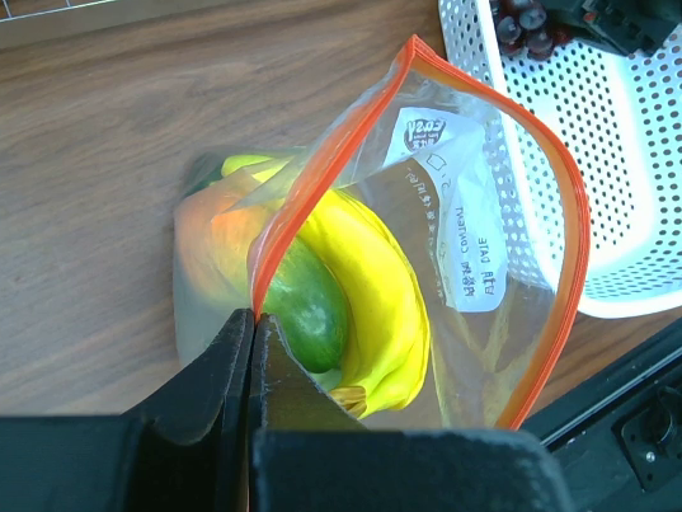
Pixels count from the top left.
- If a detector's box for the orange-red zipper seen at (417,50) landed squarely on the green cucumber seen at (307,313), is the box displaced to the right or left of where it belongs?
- left
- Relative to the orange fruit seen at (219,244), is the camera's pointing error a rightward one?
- yes
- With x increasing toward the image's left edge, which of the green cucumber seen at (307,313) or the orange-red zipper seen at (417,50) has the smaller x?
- the orange-red zipper
